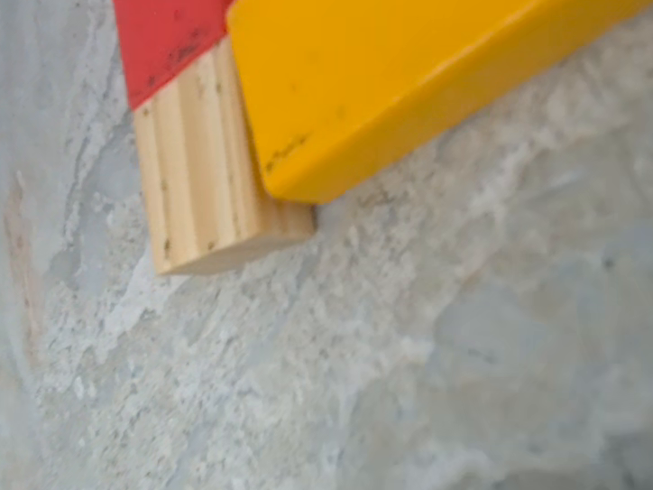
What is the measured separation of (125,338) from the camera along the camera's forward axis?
0.482 ft

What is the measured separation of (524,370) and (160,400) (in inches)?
3.45

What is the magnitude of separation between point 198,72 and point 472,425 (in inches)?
2.66

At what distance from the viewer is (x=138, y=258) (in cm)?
14.3

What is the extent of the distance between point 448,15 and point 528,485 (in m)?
0.055

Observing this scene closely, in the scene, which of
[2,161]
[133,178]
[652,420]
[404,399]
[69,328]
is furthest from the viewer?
[2,161]

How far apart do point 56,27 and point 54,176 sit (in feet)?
0.118

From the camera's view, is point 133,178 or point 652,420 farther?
point 133,178

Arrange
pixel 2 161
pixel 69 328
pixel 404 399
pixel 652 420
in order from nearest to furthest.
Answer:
pixel 652 420 → pixel 404 399 → pixel 69 328 → pixel 2 161

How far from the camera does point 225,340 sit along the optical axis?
0.121 m

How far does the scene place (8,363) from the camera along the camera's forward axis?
0.197m

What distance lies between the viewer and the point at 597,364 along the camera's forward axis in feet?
0.246

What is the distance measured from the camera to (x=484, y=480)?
83 millimetres

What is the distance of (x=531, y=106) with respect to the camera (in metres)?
0.082

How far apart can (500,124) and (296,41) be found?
2.9cm

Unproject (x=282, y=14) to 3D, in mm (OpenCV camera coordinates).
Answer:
(-7, -29, 91)

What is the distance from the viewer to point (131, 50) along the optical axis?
4.57 inches

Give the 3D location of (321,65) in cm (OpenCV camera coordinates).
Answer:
(-0.1, -2.1, 8.6)

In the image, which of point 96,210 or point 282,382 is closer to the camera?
point 282,382

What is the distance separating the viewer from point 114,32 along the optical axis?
149 mm

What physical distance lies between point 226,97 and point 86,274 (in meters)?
0.083

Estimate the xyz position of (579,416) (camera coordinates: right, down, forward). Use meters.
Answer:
(0.031, 0.020, 0.076)

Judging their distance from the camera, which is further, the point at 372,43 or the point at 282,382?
the point at 282,382
